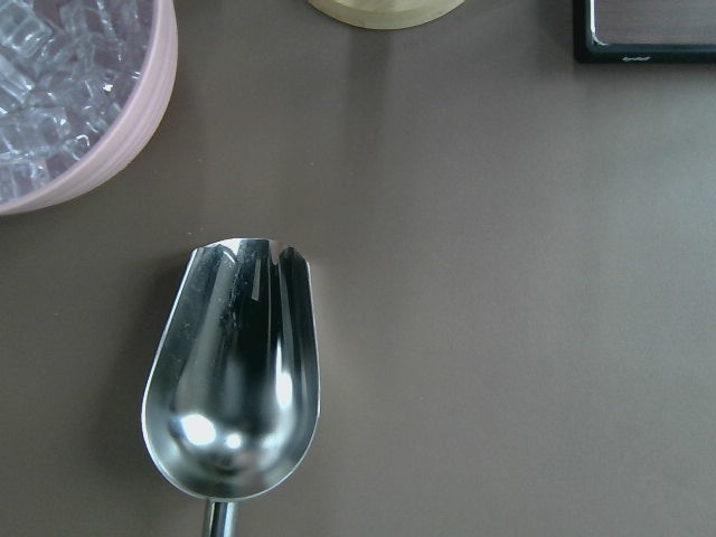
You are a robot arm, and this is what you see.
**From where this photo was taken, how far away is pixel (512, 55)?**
324 mm

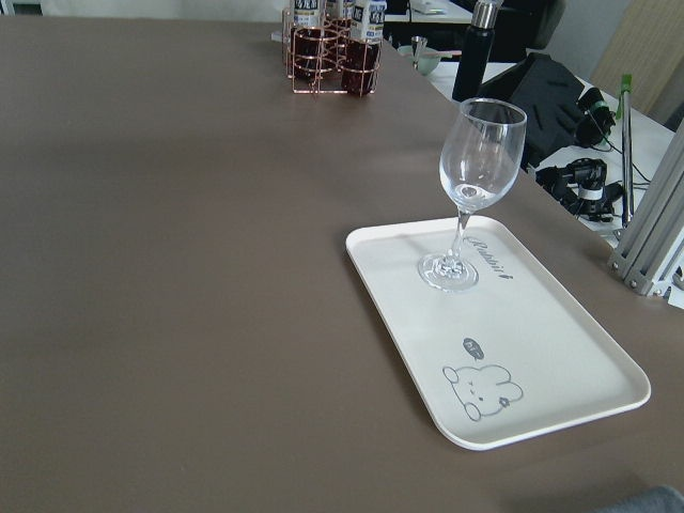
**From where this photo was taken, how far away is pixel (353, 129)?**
893 mm

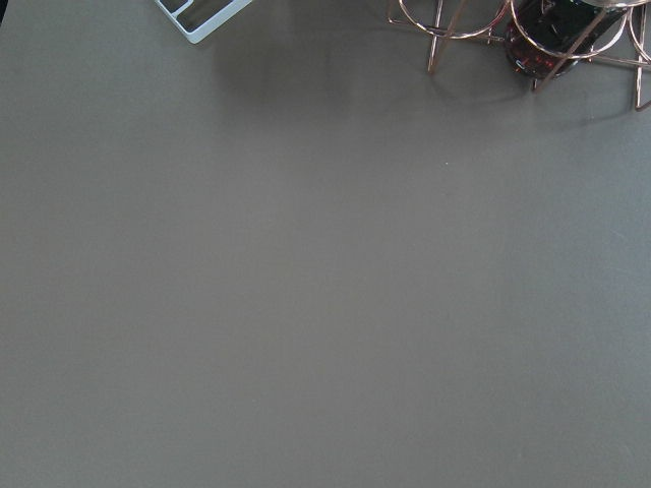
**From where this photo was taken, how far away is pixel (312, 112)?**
404 mm

